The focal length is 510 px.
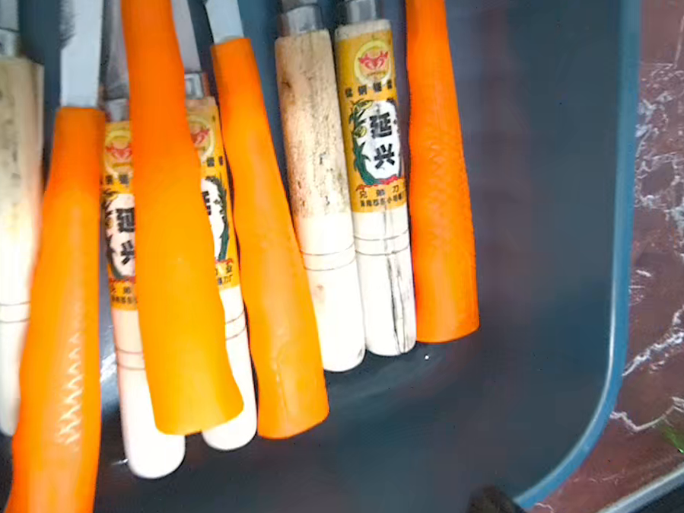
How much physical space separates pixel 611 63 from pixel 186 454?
0.208 m

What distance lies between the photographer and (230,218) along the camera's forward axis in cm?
18.5

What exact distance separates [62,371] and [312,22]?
146 mm

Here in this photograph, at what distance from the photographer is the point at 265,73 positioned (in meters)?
0.197

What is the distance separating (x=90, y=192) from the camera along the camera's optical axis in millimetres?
157

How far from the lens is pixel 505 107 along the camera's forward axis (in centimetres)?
22.4

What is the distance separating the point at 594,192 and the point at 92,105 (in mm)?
174

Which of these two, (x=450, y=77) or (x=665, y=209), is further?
(x=665, y=209)

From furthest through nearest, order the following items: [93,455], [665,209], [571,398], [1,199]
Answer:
[665,209] → [571,398] → [93,455] → [1,199]

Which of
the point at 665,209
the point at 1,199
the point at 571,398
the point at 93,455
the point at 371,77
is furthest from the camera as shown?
the point at 665,209

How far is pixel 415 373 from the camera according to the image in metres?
0.257

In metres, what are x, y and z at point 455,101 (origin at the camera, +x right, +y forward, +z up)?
(0.045, 0.229, 0.061)

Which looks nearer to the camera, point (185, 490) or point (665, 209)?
point (185, 490)

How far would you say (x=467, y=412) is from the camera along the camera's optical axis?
0.804 ft

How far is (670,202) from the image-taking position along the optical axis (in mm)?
319

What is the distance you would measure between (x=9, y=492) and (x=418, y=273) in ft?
0.593

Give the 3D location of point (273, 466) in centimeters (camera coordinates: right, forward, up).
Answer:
(-3.1, 22.3, -8.3)

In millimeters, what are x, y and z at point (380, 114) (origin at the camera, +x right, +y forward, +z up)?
(13, 203, 51)

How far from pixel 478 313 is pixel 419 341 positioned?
0.093 ft

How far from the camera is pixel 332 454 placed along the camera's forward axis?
0.230m

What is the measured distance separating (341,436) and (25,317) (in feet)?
0.466

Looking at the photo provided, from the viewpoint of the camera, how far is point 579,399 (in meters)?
0.223

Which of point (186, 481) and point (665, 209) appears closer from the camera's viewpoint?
point (186, 481)
